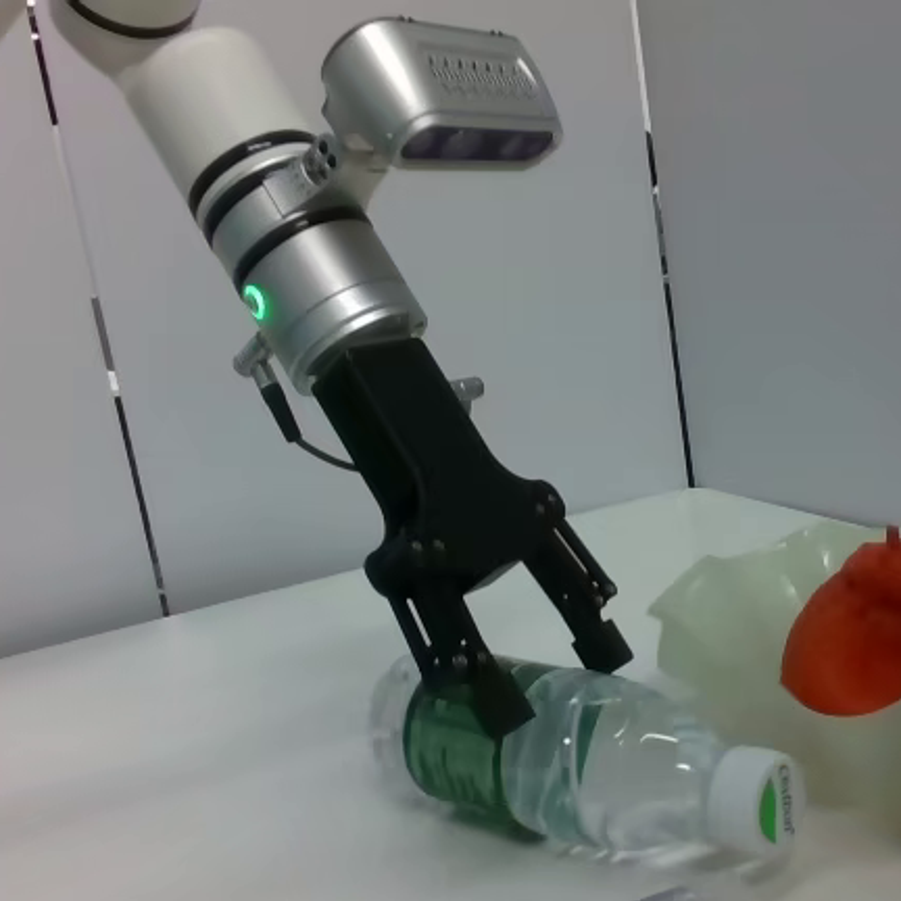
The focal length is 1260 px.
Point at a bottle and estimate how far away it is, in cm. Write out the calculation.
Position in the image: (616, 772)
Edges: (570, 846), (604, 676)
Size in pixels = sqrt((604 - 570)^2 + (846 - 676)^2) = 173 px
Actual size ≈ 5.9 cm
Distance = focal length * actual size / size in pixels = 1260 * 5.9 / 173 = 43.0 cm
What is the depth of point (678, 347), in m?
0.974
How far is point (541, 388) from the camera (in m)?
0.944
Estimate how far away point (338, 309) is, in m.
0.433
